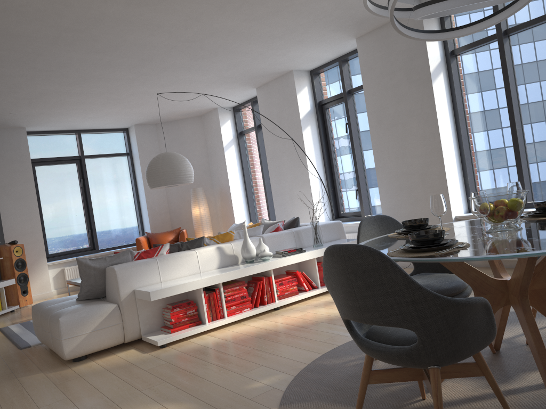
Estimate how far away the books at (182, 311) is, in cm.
431.1
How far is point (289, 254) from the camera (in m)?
5.033
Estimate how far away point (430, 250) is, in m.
2.118
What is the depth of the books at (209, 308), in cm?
441.2
